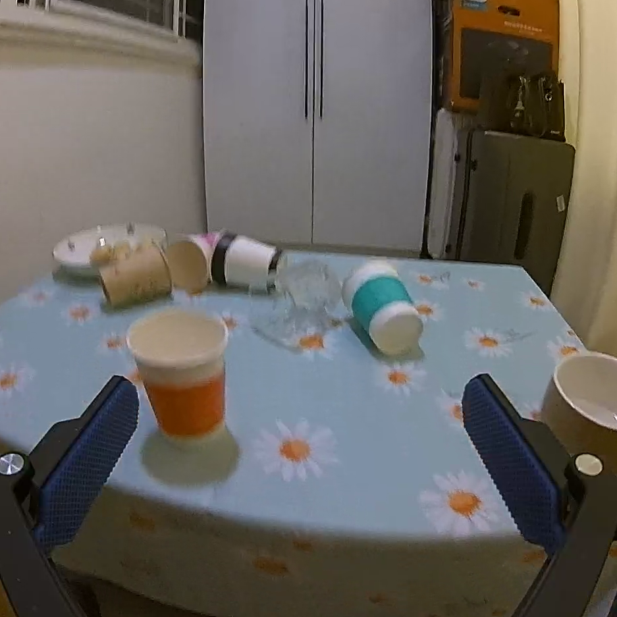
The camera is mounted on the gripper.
### If a robot misplaced the beige mug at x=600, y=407 onto the orange-sleeved paper cup at x=187, y=401's location, which direction in the image fixes it, right or left?
A. right B. left
A

### If sunlight bounced off a mirror at the beige mug and landed on the orange-sleeved paper cup at x=187, y=401, which way in the frame would the reflected light travel, left or right?
A. right B. left
B

### Moving rightward in the image from the brown paper cup at x=139, y=276, is the gripper heading toward or away from the teal-banded cup at x=376, y=297?
A. toward B. away from
A

